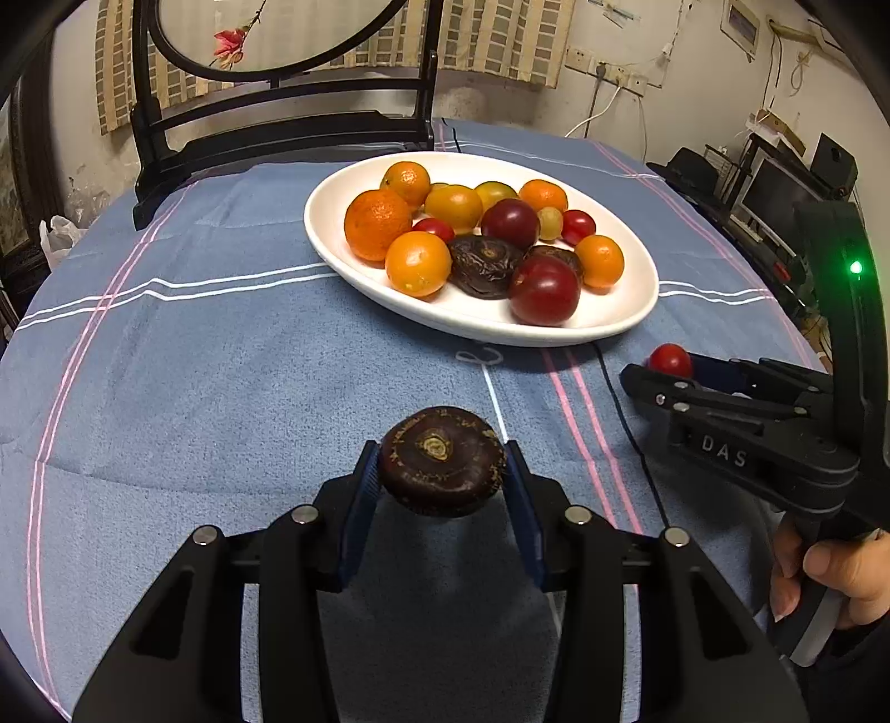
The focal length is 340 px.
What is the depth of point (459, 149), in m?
0.405
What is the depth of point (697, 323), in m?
0.226
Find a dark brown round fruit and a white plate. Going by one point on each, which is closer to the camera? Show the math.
Dark brown round fruit: at (443, 460), depth ≈ 10.6 cm
White plate: at (604, 315), depth ≈ 20.0 cm
Compare the depths: 10.6 < 20.0
Closer: dark brown round fruit
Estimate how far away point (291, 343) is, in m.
0.170
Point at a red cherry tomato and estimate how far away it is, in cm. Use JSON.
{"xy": [672, 360], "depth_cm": 16.7}
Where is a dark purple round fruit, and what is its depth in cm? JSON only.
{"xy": [511, 219], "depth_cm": 20.1}
